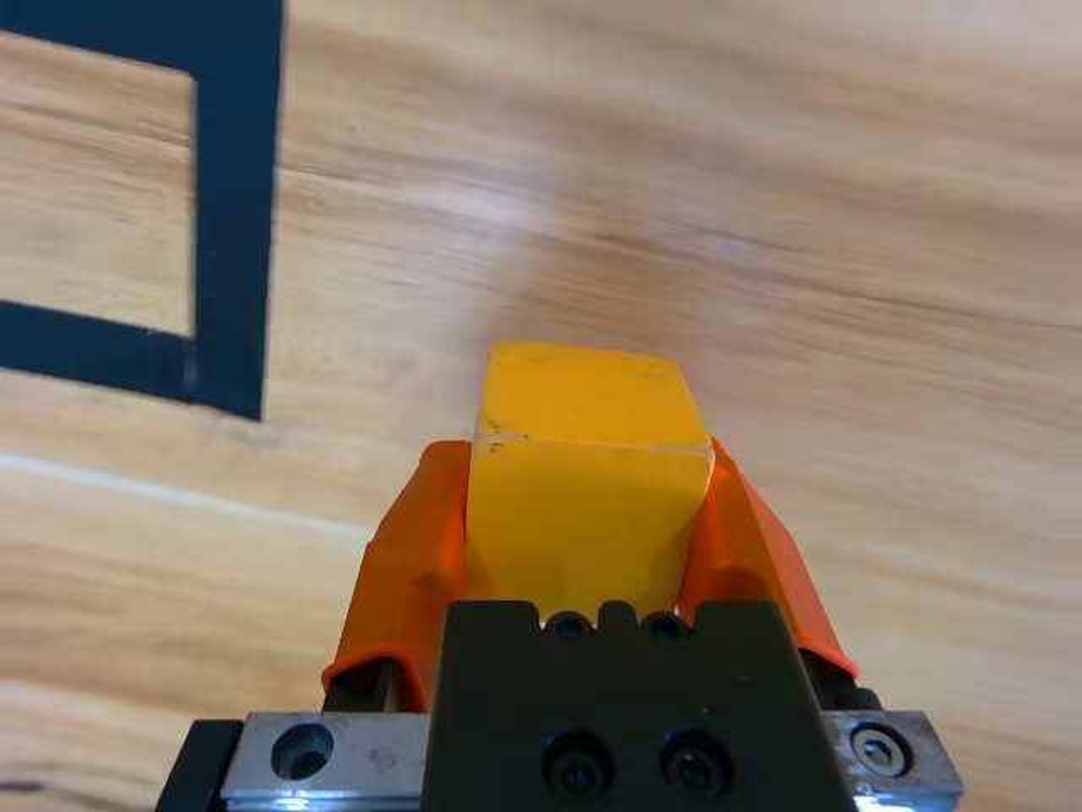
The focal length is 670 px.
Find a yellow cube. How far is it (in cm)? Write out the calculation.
Position in the image: (592, 466)
Edge pixels: (470, 470), (701, 500)
Size in the image = √((701 − 470)² + (500 − 470)²) = 233 px
True size ≈ 4.3 cm
Distance = focal length × true size / size in the image = 670 × 4.3 / 233 = 12.4 cm
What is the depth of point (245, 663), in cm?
21.7
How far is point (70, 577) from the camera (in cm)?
20.5
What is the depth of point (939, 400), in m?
0.169
